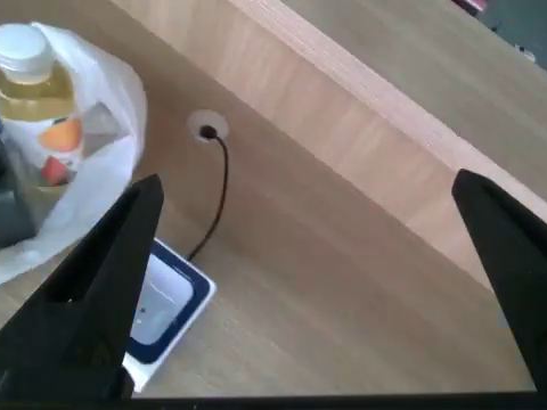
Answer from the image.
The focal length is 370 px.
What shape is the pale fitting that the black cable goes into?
It is round.
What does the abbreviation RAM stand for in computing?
Random access memory
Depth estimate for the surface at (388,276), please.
52.6cm
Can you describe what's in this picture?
Between two black gripper fingers is a light wood-grain surface with a white and dark blue device, a black cable going into a round fitting, and a white plastic bag with a bottle at the left.
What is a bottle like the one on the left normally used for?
It is normally used for holding a liquid, such as a drink.
